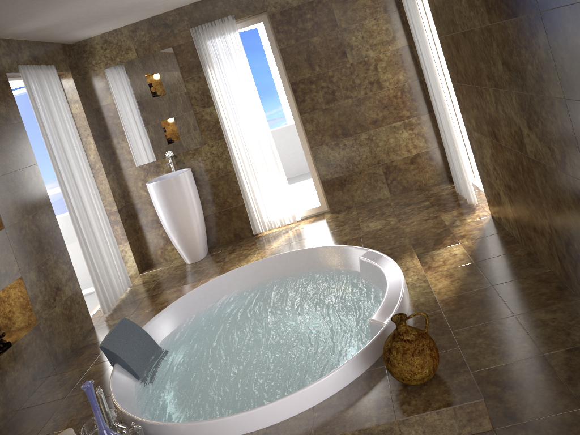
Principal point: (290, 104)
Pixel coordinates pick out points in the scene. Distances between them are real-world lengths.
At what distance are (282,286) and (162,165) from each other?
87.5 inches

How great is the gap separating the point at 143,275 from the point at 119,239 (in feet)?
1.44

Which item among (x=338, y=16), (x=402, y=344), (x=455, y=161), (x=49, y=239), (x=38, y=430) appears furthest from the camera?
(x=338, y=16)

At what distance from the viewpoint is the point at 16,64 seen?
4.11 metres

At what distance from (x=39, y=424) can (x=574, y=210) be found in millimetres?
3119

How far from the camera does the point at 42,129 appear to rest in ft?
13.5

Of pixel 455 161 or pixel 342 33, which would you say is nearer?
pixel 455 161

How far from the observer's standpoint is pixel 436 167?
4948 mm

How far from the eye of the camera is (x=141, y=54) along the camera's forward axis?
16.7 feet

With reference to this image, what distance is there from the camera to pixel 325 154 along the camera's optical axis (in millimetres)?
5022

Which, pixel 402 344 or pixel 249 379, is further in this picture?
pixel 249 379

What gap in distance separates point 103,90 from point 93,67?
0.27 metres

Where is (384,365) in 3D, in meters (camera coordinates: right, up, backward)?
(0.42, -1.17, -2.19)

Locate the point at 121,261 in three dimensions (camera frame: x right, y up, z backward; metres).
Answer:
(-1.61, -1.49, -4.67)

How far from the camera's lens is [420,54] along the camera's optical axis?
4273 millimetres

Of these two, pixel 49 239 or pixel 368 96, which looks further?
pixel 368 96

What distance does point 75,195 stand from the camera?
4.30 m

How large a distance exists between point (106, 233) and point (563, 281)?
3.77 metres

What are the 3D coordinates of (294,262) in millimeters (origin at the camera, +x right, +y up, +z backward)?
(32, -1187, -3686)

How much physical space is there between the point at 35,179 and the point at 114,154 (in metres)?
1.29

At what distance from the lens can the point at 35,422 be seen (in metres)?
2.87

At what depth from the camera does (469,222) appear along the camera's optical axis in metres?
3.77

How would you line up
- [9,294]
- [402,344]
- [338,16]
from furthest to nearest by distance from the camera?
[338,16] → [9,294] → [402,344]
